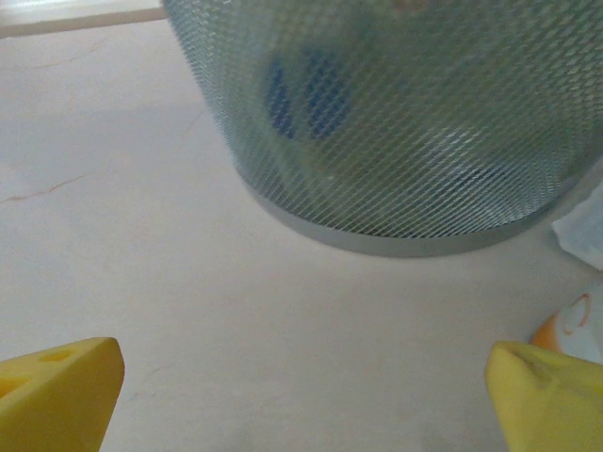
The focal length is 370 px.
> whats the distance to the blue-labelled bottle @ 307,94 from the gripper fingers
Report lengths in centimeters. Number only.
8
> whats the distance to the orange cap @ 573,330 from the gripper fingers
Report lengths in centimeters. Number only.
9
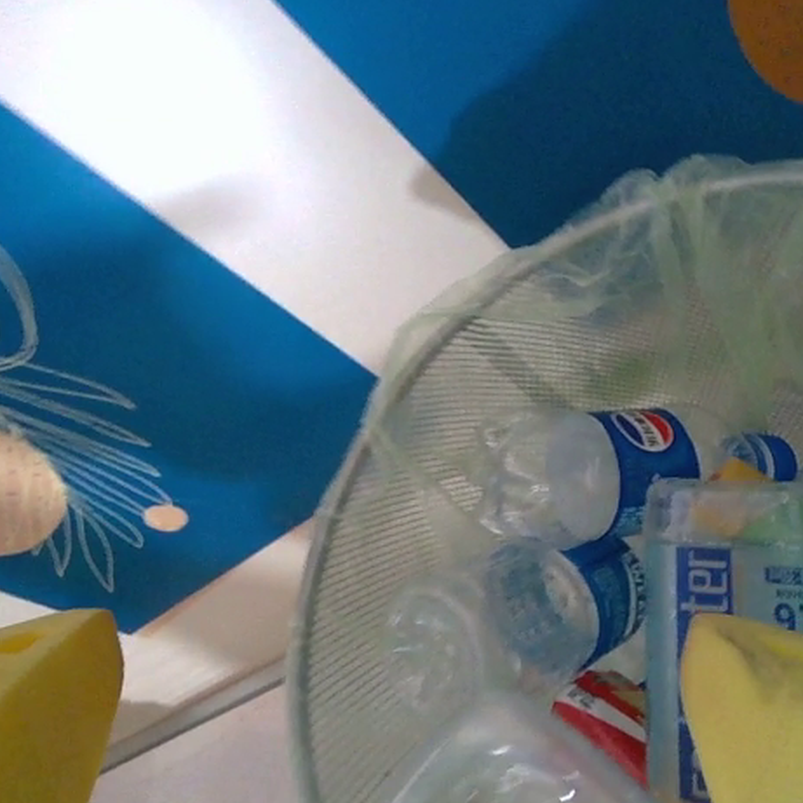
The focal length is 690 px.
> whats the distance to the bin @ 342,558 from the gripper fingers
Report lengths in centimeters. Number only.
19
